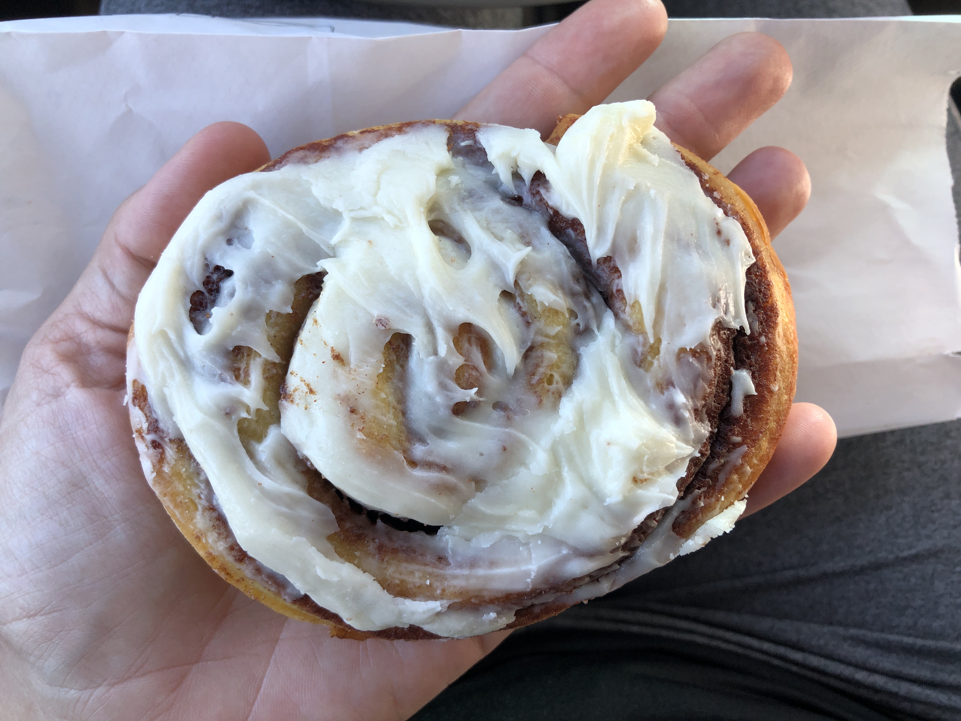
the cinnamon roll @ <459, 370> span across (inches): 4.8
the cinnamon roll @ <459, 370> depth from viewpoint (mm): 138
